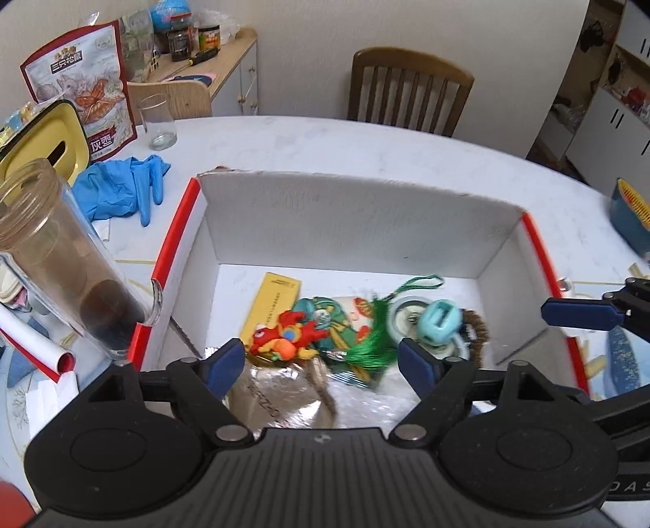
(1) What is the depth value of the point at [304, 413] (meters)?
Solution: Approx. 0.187 m
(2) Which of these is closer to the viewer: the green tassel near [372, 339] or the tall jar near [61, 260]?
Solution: The tall jar
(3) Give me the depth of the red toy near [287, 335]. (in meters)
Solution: Approx. 0.202 m
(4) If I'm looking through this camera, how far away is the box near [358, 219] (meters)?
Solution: Approx. 0.245 m
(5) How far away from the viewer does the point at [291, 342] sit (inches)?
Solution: Approx. 7.9 in
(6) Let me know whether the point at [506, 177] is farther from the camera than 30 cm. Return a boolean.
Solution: True
